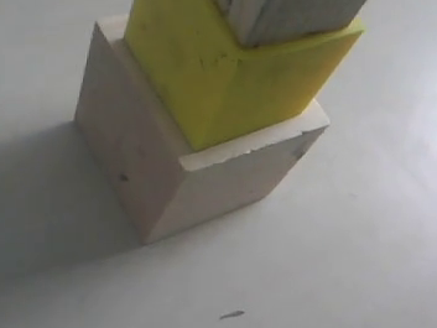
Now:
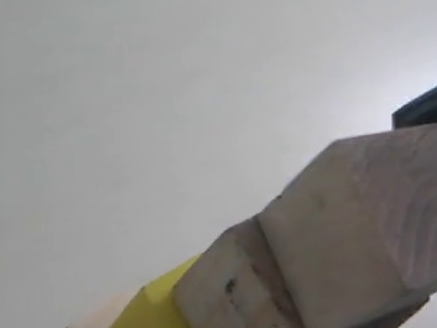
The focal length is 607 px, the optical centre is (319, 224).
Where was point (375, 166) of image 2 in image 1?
out of view
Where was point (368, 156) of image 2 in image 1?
out of view
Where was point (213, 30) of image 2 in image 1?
out of view
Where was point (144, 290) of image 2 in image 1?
out of view
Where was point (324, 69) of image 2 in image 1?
out of view
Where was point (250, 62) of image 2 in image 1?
out of view
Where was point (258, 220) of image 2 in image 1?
out of view
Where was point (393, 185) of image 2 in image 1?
out of view
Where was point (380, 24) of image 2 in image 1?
out of view
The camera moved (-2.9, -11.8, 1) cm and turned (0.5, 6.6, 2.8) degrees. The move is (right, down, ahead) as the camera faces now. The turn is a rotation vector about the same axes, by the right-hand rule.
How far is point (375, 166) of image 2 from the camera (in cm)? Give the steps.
Same point in image 1: out of view, so can't triangulate
Estimated depth ≈ 13.9 cm
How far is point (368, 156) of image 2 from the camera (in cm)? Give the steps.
Same point in image 1: out of view, so can't triangulate
Estimated depth ≈ 13.9 cm
